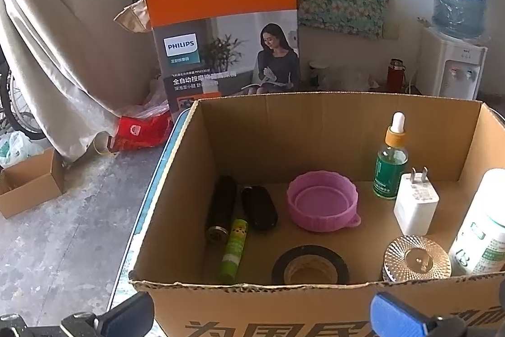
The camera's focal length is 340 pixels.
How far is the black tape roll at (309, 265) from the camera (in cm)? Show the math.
Physical size ≈ 6.5 cm
Opposite edges: (273, 265), (346, 264)
Size in pixels = √((346 - 273)² + (265 - 264)²) = 73 px
Distance = focal length · physical size / size in pixels = 340 · 6.5 / 73 = 30.3 cm
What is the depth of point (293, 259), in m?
0.304
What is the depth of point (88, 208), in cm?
112.6
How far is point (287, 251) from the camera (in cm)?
31.0
